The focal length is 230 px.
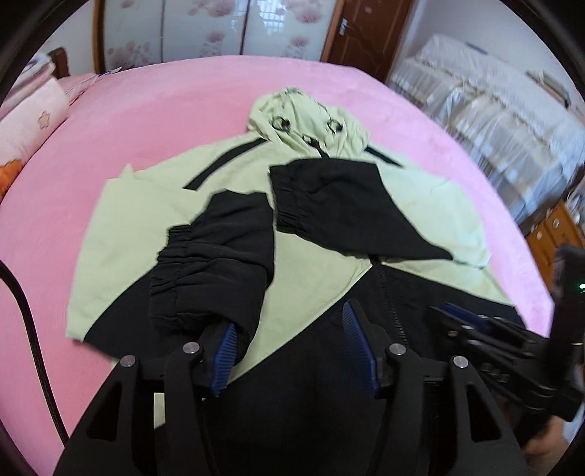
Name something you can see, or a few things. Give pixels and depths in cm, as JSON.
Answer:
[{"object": "pink bed", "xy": [146, 121], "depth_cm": 37.3}]

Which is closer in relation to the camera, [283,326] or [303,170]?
[283,326]

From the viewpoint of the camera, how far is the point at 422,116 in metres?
0.699

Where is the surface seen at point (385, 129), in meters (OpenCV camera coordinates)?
(0.252, -0.314, 0.502)

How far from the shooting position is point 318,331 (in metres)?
0.192

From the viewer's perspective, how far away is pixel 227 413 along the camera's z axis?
13.8cm

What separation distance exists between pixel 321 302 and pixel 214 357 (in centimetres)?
14.9

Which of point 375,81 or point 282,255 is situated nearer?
point 282,255

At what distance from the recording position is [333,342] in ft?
0.619

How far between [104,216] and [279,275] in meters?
0.238

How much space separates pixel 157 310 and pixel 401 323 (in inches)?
8.71

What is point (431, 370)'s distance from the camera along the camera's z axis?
6.2 centimetres

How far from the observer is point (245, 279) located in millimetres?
123

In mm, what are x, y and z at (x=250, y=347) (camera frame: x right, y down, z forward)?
(-34, 84, 175)

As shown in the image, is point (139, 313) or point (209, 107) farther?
point (209, 107)

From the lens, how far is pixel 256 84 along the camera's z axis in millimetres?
579

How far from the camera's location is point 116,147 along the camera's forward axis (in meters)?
0.309

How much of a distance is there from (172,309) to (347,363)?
153 mm
